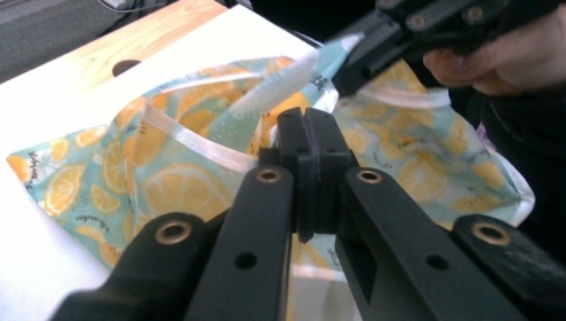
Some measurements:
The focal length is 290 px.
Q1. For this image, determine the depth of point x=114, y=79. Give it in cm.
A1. 38.7

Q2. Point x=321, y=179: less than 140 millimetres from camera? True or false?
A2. true

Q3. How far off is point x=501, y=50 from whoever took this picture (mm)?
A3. 148

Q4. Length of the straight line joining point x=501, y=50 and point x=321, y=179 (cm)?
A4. 13.1

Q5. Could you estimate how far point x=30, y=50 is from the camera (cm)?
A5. 119.3

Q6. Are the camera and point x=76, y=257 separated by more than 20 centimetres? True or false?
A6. true

